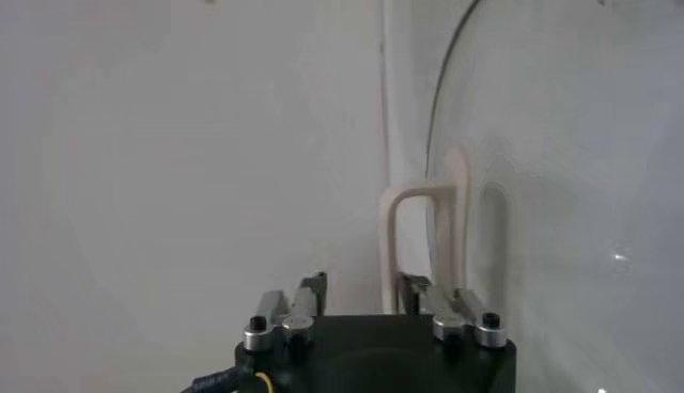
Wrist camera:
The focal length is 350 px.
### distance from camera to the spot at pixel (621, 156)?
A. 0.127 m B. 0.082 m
A. 0.127 m

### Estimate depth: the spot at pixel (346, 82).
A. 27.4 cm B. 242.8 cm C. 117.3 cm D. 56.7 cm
D. 56.7 cm

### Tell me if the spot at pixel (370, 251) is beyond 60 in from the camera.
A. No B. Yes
A. No

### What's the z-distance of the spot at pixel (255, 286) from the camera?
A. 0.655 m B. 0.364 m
A. 0.655 m

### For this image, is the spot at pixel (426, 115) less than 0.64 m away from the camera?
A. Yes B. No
A. Yes

